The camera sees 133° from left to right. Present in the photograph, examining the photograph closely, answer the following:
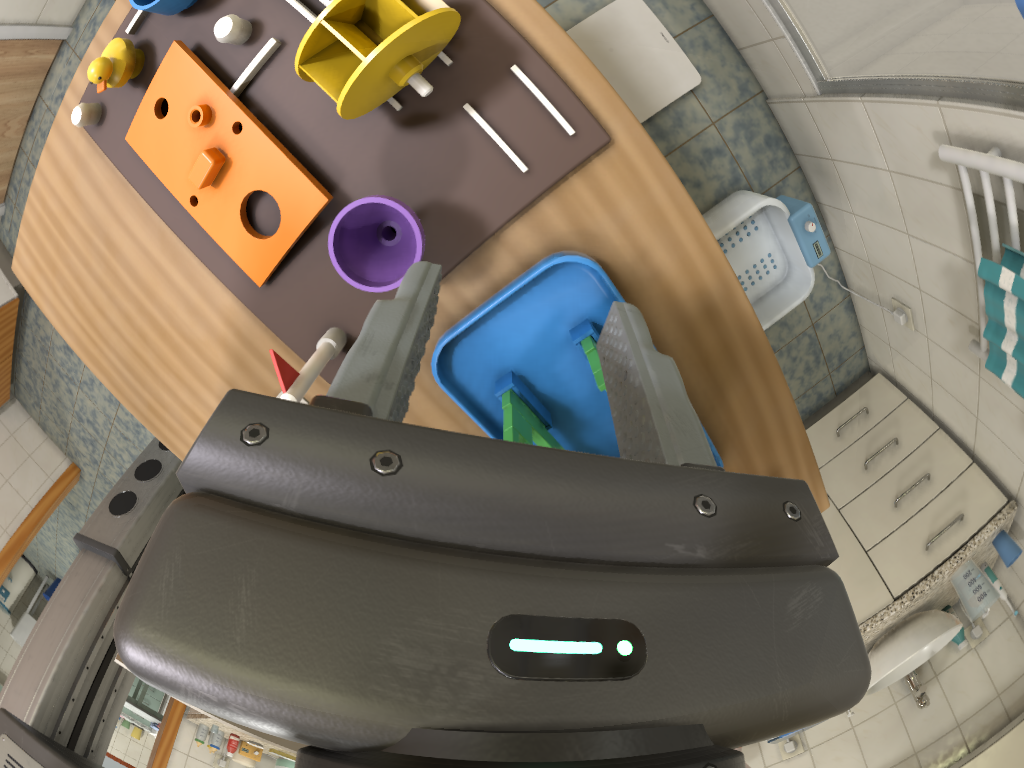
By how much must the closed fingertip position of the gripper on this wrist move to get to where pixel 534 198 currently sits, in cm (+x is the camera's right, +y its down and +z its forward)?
(1.1, -9.8, 12.8)

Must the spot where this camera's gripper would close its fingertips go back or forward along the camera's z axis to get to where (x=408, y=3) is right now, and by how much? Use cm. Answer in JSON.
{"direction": "forward", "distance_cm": 2.1}

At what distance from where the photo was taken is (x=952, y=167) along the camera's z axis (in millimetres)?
437

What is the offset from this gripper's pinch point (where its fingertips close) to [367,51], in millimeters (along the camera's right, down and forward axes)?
(-75, -137, 17)

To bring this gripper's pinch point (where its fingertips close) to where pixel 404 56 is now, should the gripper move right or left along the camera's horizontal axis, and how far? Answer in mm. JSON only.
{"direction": "left", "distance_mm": 61}

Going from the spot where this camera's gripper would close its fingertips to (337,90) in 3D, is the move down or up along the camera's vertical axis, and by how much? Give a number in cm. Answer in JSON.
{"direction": "up", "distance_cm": 12.7}

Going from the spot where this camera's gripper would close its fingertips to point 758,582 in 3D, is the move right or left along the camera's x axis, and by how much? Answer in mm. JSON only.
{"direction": "right", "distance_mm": 33}

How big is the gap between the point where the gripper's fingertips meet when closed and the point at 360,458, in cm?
10.2

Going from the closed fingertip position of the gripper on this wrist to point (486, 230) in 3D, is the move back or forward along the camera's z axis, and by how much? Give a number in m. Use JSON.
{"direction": "forward", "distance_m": 0.139}

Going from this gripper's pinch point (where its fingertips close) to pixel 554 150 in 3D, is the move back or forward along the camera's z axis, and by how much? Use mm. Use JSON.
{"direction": "forward", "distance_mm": 111}

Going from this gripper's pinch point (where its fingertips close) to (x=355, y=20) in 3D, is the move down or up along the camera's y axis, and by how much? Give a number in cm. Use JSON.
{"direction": "up", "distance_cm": 16.9}

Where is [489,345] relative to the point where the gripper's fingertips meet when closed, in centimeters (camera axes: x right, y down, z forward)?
(-2.1, -0.3, 18.7)

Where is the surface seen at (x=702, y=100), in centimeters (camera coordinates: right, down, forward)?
(50.0, -74.4, 91.8)

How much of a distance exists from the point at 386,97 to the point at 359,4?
7.3 centimetres

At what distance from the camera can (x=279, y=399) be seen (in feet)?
0.210

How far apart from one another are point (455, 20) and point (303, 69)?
87mm

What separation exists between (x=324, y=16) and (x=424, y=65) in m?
0.089

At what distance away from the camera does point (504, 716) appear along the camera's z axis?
36 millimetres

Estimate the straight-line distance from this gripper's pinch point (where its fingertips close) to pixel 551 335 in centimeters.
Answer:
18.5

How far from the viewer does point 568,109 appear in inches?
9.72
